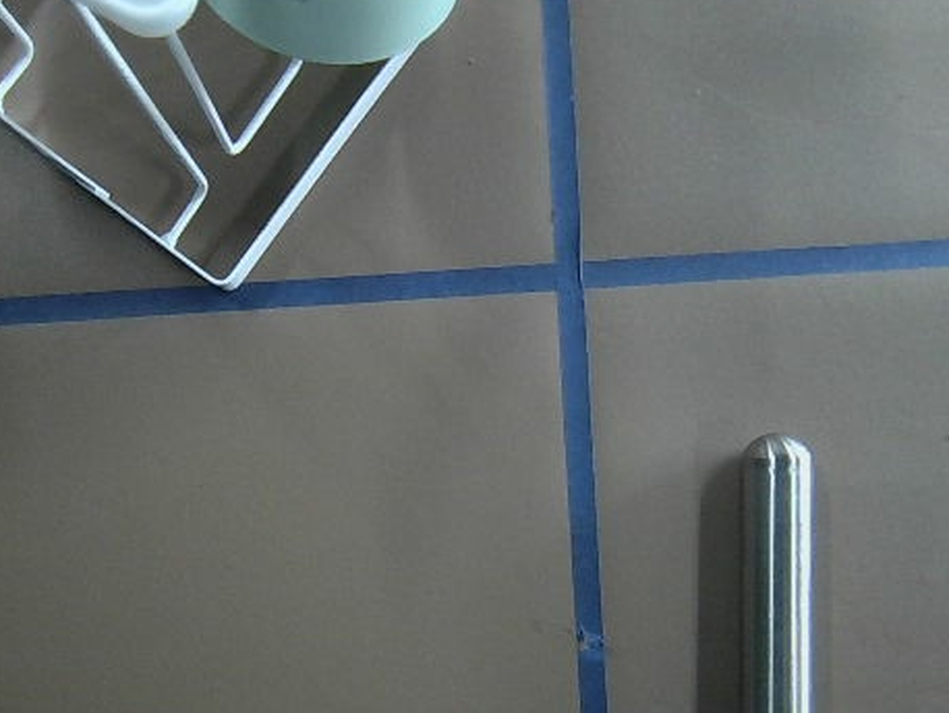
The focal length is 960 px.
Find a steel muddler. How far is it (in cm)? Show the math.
Location: (775, 697)
Opposite edges: (744, 700), (813, 700)
Apparent span = 813 - 744 = 69 px
True span ≈ 2.3 cm
Depth = focal length × true span / apparent span = 960 × 2.3 / 69 = 32.0 cm
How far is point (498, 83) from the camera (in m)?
0.344
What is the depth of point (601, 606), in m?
0.351
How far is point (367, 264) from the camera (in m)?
0.346
